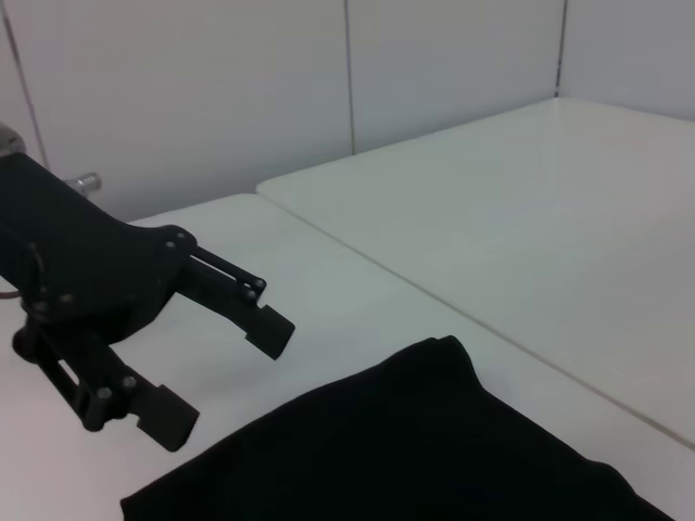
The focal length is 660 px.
dist the point at (396, 319) to the shirt located at (413, 457) (inches)? Number only.
=> 6.3
What distance separates the shirt located at (413, 457) from the camera (inches)? Number only.
=> 15.6
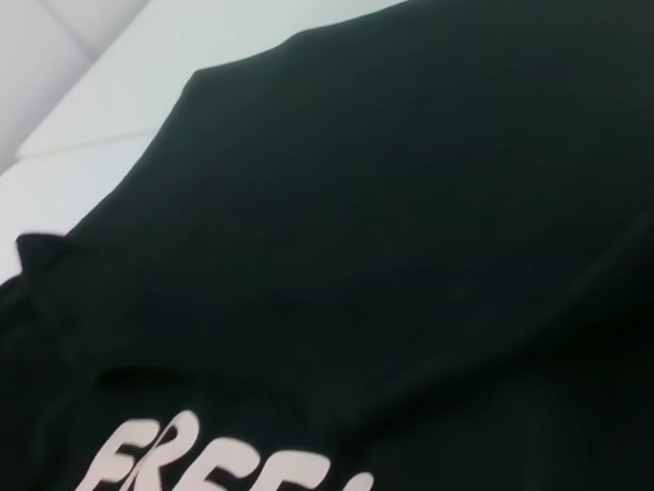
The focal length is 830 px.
dist the point at (0, 2) to the point at (245, 29) (inches)? Number only.
=> 13.6
What distance separates the point at (245, 29) from the camera (inches)? Number only.
=> 30.6
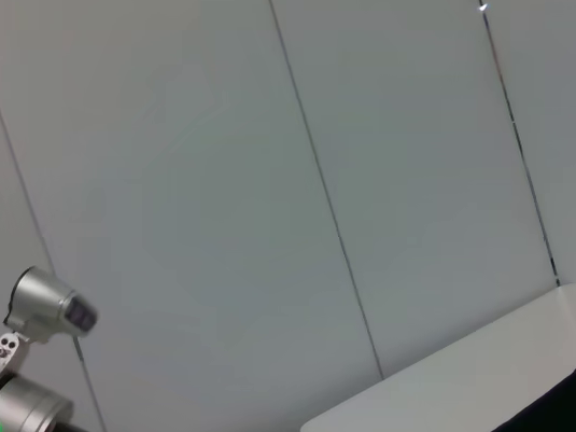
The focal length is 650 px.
dist the point at (219, 361) to the shirt located at (549, 424) (inches)? Number only.
=> 16.1
What distance separates the shirt located at (549, 424) from the camera (inches)? Number only.
=> 25.8
